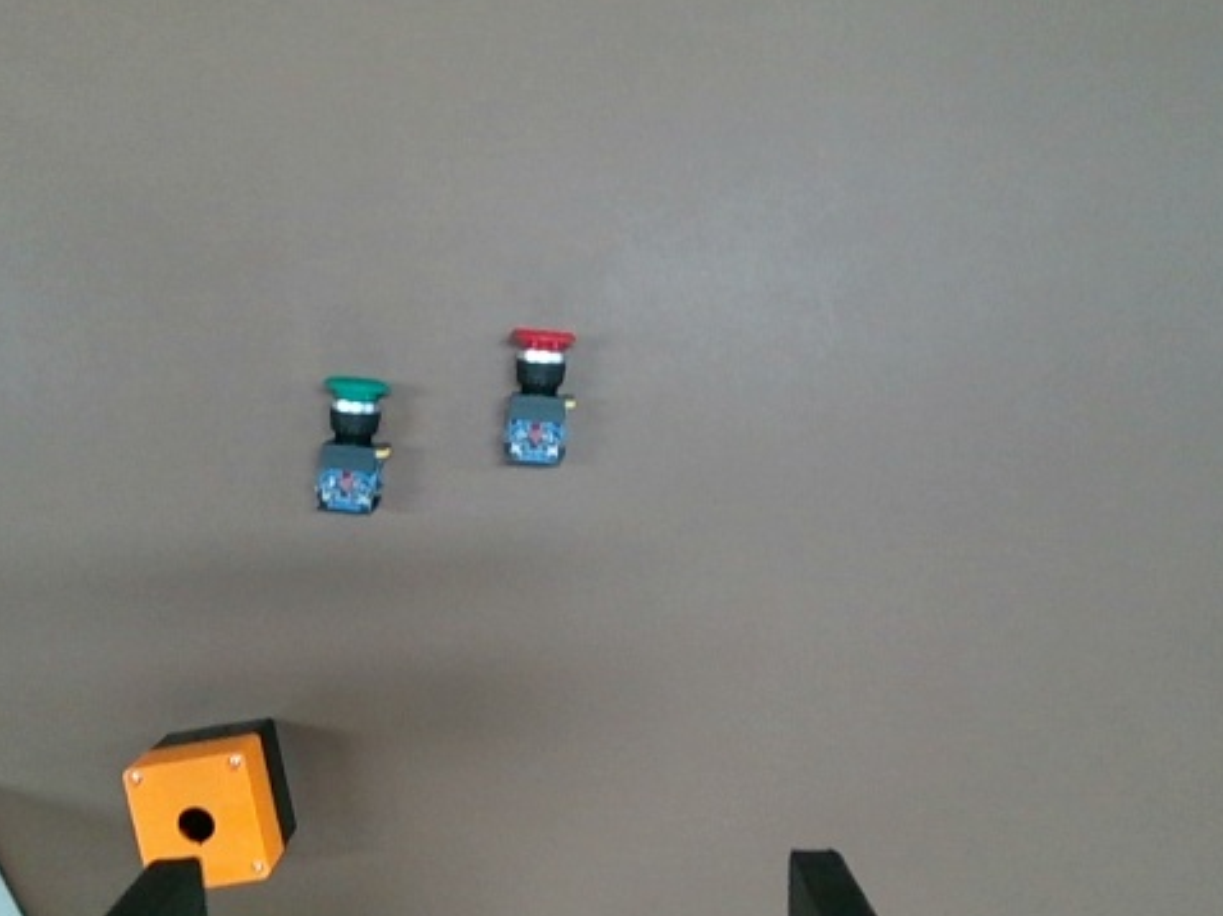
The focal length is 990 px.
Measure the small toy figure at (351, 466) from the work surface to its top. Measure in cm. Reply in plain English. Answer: As it sits, the small toy figure at (351, 466) is 2.7 cm tall.
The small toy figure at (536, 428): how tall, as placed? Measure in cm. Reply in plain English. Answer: The small toy figure at (536, 428) rises 2.7 cm from the work surface.
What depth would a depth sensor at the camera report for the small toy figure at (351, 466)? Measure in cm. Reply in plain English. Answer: The z-distance from the camera to the small toy figure at (351, 466) is 58.0 cm.
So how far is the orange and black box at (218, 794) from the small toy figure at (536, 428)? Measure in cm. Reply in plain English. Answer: The small toy figure at (536, 428) lies at a distance from the orange and black box at (218, 794) of about 27.9 cm.
